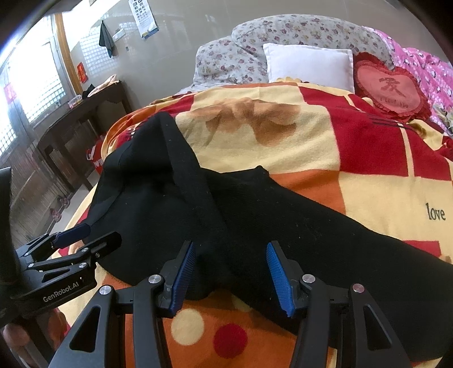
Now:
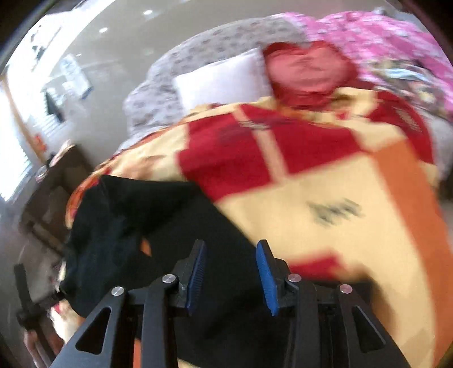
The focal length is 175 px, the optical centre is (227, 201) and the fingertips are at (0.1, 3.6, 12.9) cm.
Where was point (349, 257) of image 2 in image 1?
[444, 253]
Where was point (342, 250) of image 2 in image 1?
[441, 246]
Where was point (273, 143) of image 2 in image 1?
[407, 142]
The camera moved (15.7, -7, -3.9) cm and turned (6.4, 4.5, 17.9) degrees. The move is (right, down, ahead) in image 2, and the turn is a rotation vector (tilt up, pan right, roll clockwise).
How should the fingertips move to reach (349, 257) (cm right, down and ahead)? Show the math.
Same point in image 1: (444, 253)
Lens distortion: too large to triangulate
Estimated depth ≈ 13.5 cm
Right of the camera ≈ 11.9 cm
Down from the camera ≈ 5.6 cm
From the fingertips = (right, down, depth) - fingertips = (11.9, 5.6, 13.5) - (0.1, 3.6, 12.9) = (11.8, 2.0, 0.6) cm
If I closed now, would that point be between the fingertips? no
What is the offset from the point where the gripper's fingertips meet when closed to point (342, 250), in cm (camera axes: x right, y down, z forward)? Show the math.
Same point in image 1: (441, 246)
Lens distortion: too large to triangulate
Estimated depth ≈ 14.3 cm
Right of the camera ≈ 11.5 cm
Down from the camera ≈ 4.9 cm
From the fingertips = (right, down, depth) - fingertips = (11.5, 4.9, 14.3) - (0.1, 3.6, 12.9) = (11.4, 1.3, 1.4) cm
If I closed now, would that point be between the fingertips? no
